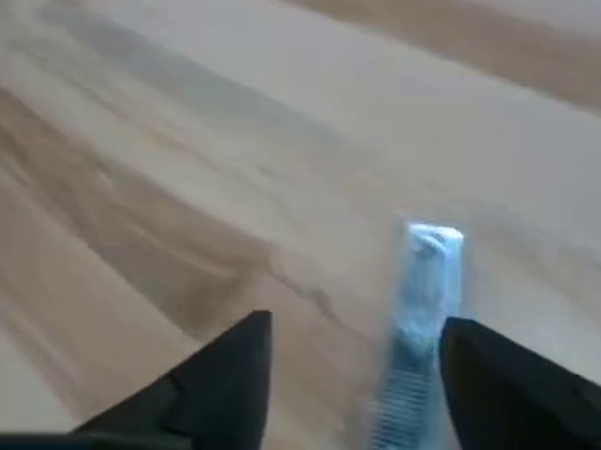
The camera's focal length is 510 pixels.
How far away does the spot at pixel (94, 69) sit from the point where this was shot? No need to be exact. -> 24 centimetres
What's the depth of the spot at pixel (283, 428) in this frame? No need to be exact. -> 14 centimetres
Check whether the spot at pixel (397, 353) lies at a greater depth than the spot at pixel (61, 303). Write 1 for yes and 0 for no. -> 0
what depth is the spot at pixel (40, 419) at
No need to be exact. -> 17 centimetres
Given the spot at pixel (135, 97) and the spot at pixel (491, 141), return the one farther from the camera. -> the spot at pixel (135, 97)
